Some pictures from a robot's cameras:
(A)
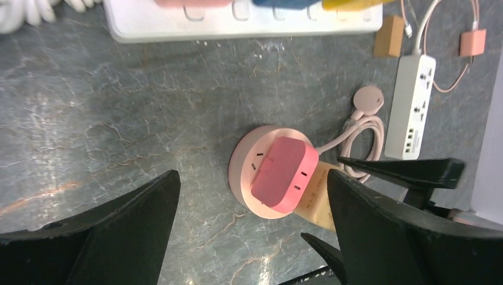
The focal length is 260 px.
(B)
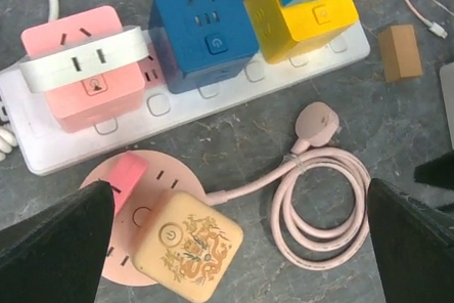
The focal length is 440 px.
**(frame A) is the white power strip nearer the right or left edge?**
Right

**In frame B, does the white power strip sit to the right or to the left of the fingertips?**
Left

